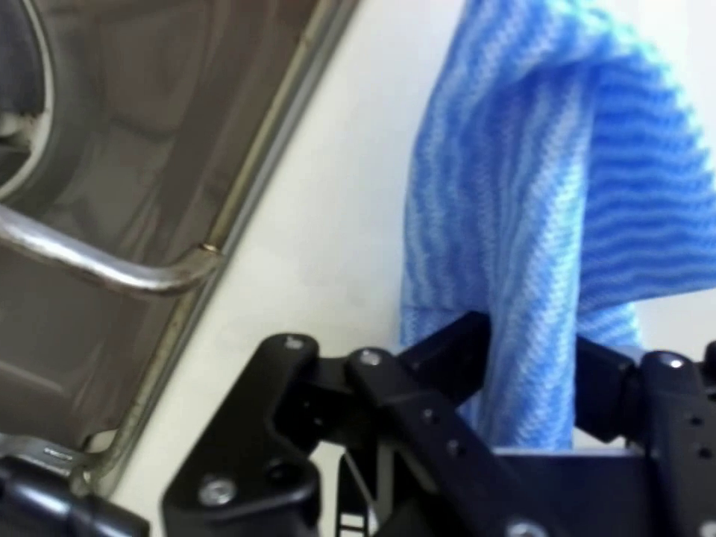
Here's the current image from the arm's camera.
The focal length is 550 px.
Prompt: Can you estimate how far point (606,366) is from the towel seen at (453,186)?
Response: About 5.6 centimeters

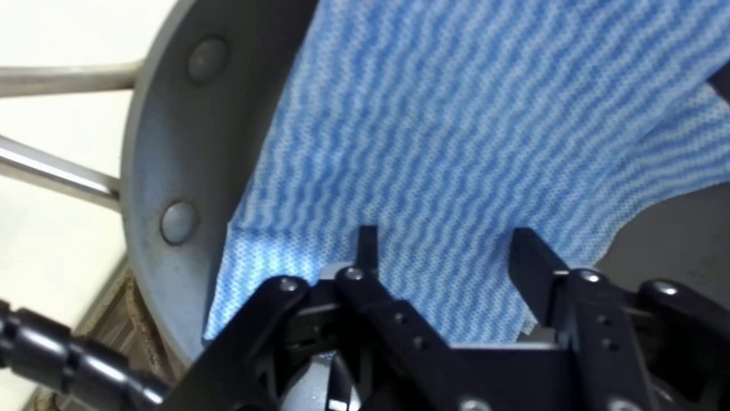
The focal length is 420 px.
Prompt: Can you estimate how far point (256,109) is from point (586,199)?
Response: About 12.8 centimeters

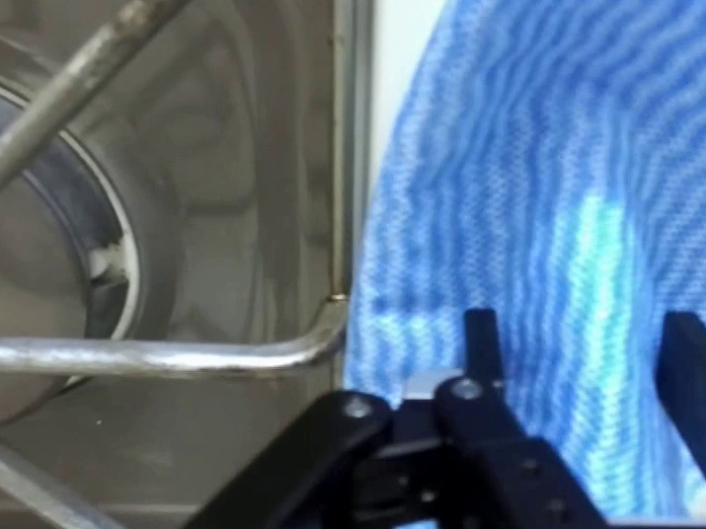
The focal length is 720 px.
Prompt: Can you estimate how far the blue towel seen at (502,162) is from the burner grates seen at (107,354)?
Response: About 9.4 centimeters

